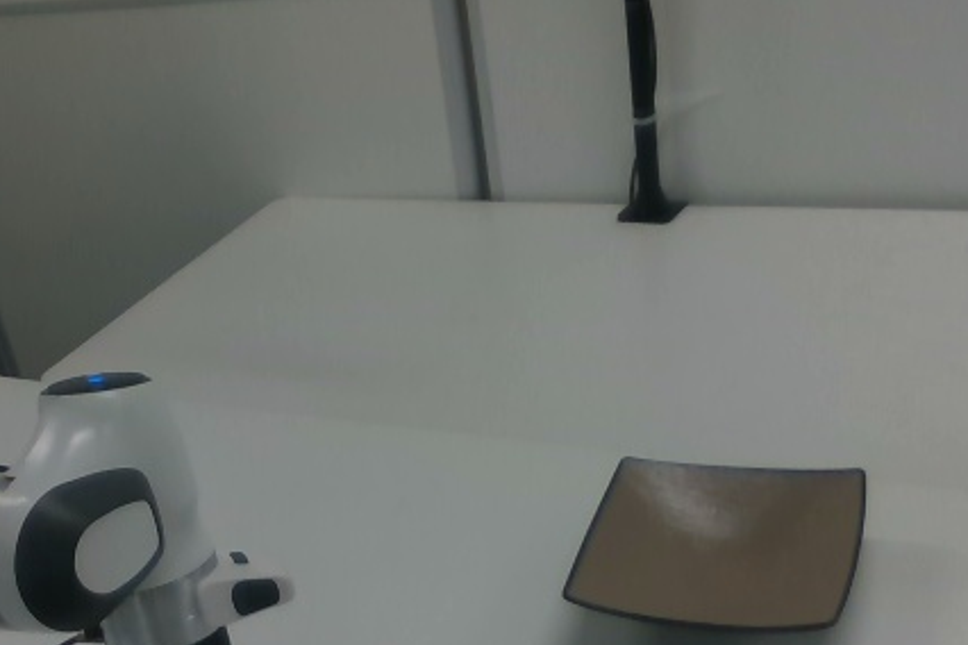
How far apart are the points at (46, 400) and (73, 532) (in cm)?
10.2
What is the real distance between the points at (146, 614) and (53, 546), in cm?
11.9
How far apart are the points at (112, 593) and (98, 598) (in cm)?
1.2
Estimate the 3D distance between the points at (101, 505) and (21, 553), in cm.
5.4
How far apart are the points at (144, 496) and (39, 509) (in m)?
0.074
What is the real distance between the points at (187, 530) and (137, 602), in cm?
5.6
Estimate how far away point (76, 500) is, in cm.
78.7
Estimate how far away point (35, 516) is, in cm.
77.3
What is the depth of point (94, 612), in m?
0.804
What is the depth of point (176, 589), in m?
0.876
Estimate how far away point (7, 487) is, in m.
0.793
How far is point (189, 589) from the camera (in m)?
0.883
